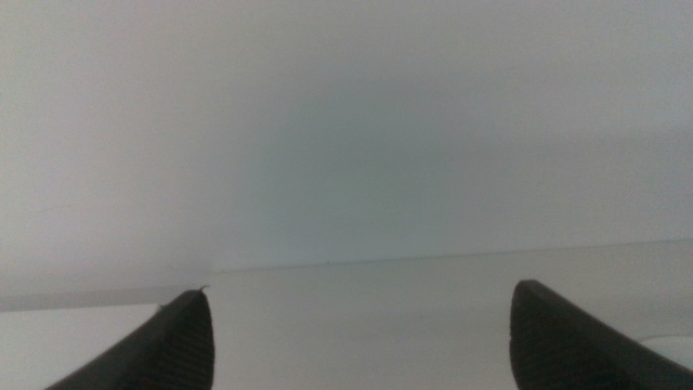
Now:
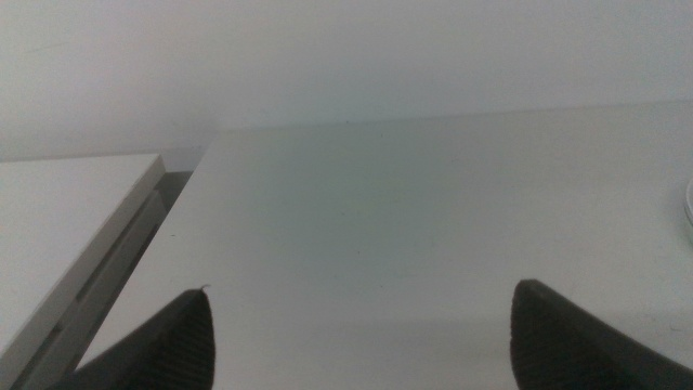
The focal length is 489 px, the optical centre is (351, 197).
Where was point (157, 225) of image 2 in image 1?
hidden
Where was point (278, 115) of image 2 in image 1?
[269, 256]
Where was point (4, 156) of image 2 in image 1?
[13, 294]
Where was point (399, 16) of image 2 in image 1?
[374, 181]
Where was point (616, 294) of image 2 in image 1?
out of view
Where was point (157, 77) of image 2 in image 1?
[159, 230]
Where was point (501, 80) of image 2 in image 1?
[464, 227]
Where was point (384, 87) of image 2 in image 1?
[363, 233]
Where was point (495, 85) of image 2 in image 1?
[459, 231]
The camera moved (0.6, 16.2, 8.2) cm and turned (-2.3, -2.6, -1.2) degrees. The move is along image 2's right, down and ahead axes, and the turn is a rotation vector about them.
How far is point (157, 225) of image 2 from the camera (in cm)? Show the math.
Same point in image 1: hidden, so can't triangulate
Depth by eye ≈ 56.5 cm
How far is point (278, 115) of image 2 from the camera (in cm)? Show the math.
Same point in image 1: (269, 256)
Lens distortion: small
With the camera's turn undone = (269, 256) rotated by (2.3, 2.6, 1.2) degrees = (291, 234)
Disparity in y = 234 - 115 = 119 px
Pixels from centre = 234 - 197 = 37 px
Depth = (focal length · move down - pixels from centre · move ahead) / disparity = (489 · 16.2 - 37 · 8.2) / 119 = (7921.8 - 303.4) / 119 = 7618.4 / 119 = 64.0 cm
